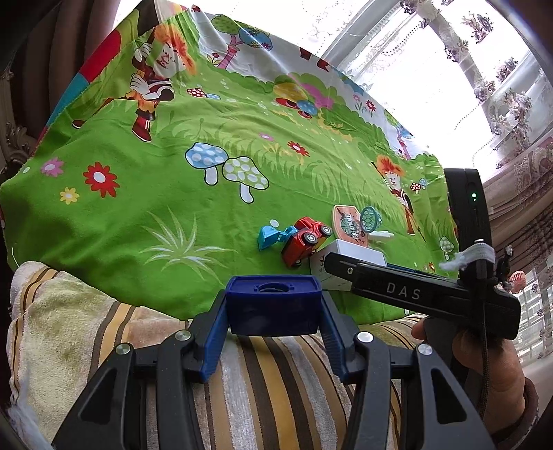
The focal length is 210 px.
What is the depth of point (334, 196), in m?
0.305
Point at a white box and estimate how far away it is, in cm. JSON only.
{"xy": [329, 281], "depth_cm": 19.5}
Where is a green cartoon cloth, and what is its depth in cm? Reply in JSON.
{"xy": [212, 130], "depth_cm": 24.3}
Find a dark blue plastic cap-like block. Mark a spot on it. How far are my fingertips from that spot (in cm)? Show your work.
Where the fingertips would meet: at (272, 295), depth ≈ 13.1 cm
Dark blue plastic cap-like block: at (263, 305), depth ≈ 10.4 cm
Ahead = object depth - fingertip depth = 10.4 - 13.1 = -2.7 cm
Right of the fingertips ≈ -0.4 cm
Down from the fingertips ≈ -0.2 cm
Distance = √(ahead² + right² + down²) = √((-2.7)² + (-0.4)² + (-0.2)²) = 2.7 cm
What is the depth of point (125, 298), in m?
0.114
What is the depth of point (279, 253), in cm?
20.5
